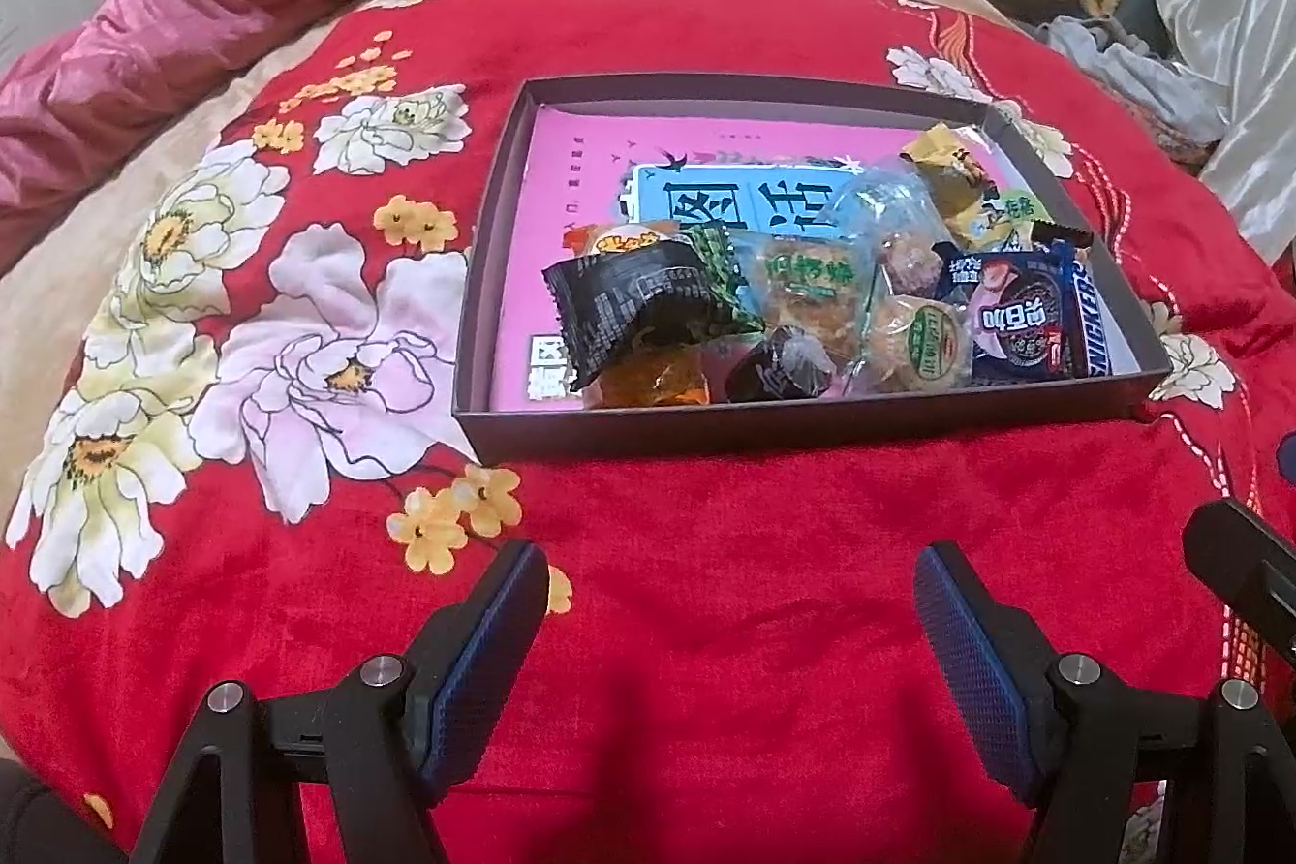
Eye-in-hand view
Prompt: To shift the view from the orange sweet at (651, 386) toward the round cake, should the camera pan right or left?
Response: right

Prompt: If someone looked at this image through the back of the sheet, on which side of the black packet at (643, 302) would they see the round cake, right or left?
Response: left

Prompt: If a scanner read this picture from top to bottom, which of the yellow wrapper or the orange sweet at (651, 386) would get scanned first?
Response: the yellow wrapper

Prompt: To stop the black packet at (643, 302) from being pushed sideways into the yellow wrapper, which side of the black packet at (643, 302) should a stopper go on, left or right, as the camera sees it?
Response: right

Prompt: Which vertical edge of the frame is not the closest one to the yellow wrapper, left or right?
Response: left

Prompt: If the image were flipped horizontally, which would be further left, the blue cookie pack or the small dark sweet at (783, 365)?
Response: the blue cookie pack

